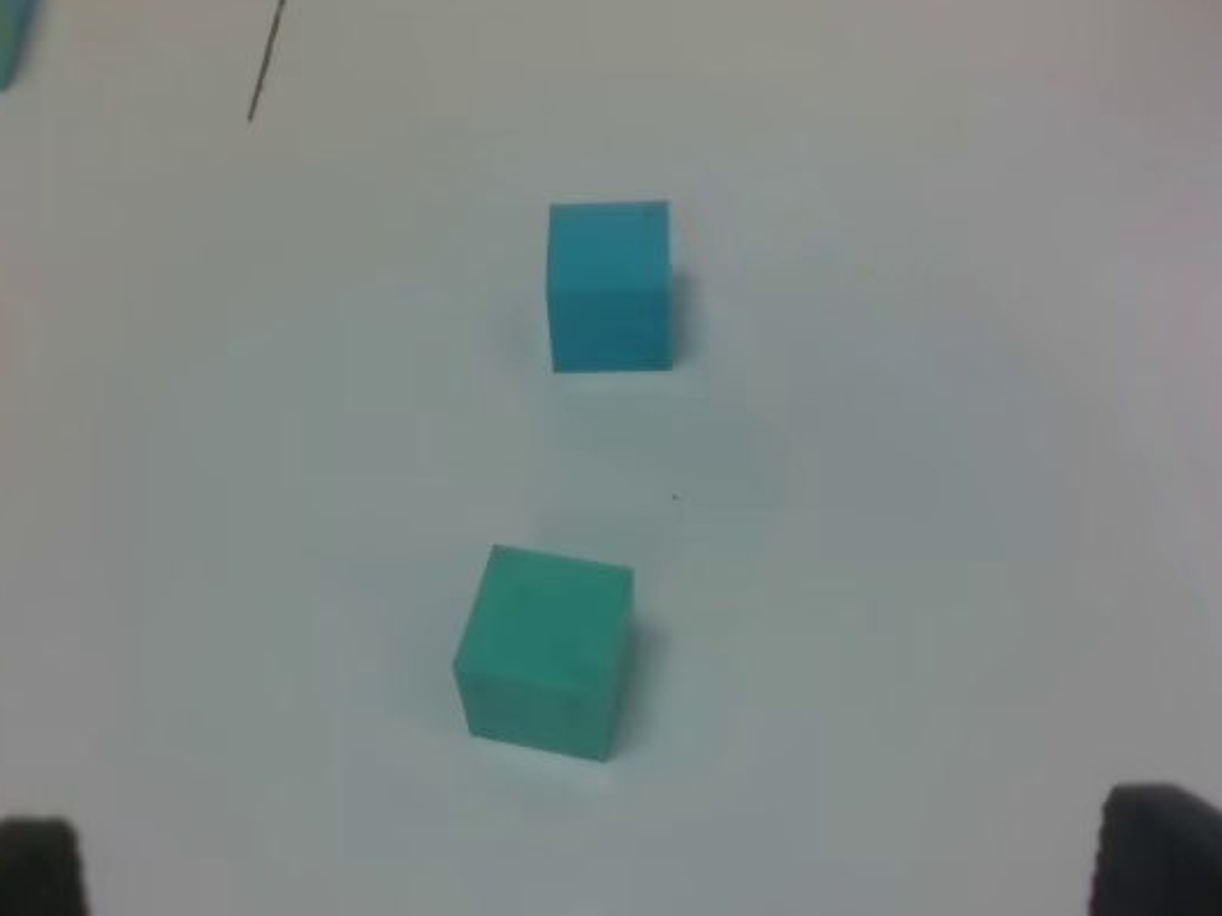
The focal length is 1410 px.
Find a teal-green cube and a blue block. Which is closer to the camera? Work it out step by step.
Teal-green cube: pixel (541, 662), depth ≈ 36.3 cm
Blue block: pixel (608, 293), depth ≈ 45.1 cm
Comparison: 36.3 < 45.1
Answer: teal-green cube
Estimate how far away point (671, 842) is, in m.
0.377
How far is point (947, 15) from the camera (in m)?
0.603
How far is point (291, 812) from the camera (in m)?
0.387
